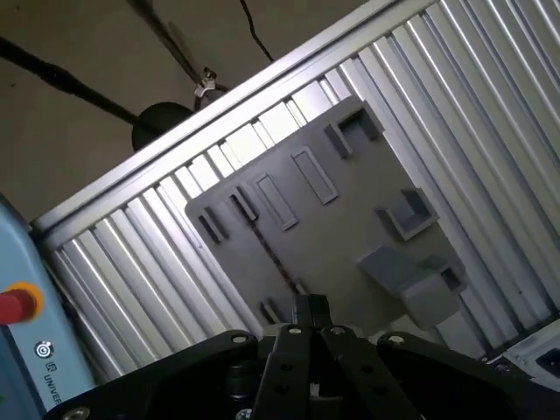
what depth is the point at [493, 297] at About 35.8cm.
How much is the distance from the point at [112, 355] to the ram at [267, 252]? About 19.7cm.
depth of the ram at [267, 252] About 34.5cm.
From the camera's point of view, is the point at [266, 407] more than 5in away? No.
